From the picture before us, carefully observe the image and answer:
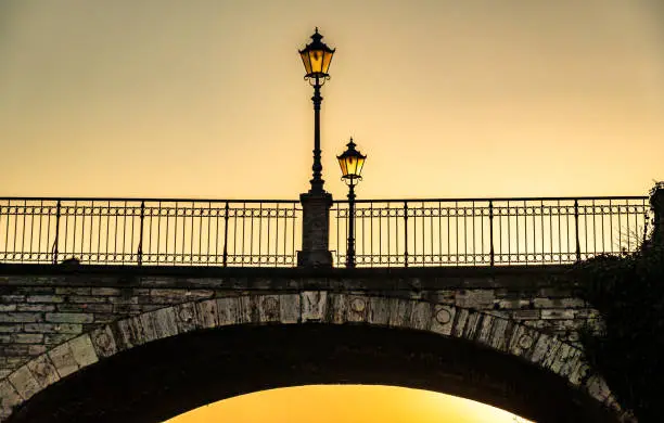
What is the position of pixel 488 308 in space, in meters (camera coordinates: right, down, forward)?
(2.71, 1.68, 22.39)

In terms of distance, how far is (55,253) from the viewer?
76.2 ft

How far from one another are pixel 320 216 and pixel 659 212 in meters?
5.94

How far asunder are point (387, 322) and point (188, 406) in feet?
28.4

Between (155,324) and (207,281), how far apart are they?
1183mm

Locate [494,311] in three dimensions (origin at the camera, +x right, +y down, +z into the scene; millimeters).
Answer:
(2805, 1736, 22391)

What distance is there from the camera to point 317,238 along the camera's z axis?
22859 millimetres

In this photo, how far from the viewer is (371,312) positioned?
22.6 meters

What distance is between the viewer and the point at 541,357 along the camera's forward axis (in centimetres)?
2220

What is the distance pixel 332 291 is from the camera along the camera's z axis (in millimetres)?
22719

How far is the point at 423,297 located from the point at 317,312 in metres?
1.88

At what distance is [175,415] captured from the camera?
99.0 feet

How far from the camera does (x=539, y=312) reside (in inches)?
880

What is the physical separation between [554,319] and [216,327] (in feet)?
19.3

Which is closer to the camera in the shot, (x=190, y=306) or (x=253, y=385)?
(x=190, y=306)

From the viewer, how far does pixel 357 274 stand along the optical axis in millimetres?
22703

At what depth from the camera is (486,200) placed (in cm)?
2284

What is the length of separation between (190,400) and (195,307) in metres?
7.03

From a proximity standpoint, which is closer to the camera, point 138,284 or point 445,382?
point 138,284

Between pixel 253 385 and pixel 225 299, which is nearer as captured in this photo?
pixel 225 299

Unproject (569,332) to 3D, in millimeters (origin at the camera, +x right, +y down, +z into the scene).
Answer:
(4080, 2082, 22281)
